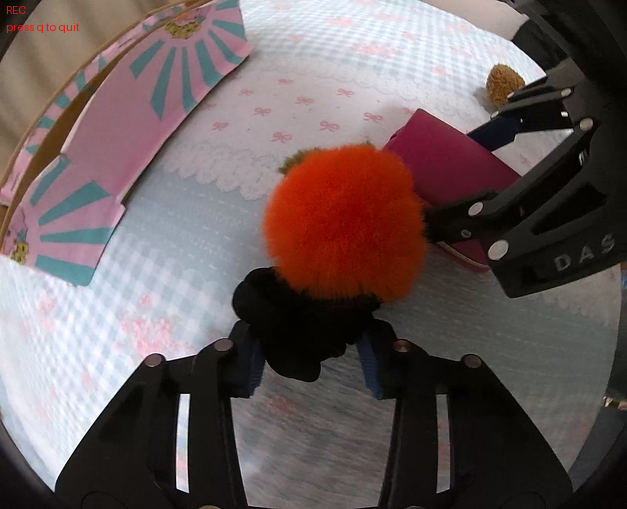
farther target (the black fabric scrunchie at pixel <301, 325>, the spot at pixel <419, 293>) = spot at pixel <419, 293>
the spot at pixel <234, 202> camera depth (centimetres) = 16
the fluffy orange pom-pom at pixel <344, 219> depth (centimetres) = 8
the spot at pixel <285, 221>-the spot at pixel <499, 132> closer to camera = spot at pixel <285, 221>
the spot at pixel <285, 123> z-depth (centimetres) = 18
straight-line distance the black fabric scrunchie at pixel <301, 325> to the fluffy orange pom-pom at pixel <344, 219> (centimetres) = 4
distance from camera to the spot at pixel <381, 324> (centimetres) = 10
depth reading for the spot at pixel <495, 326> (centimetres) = 11
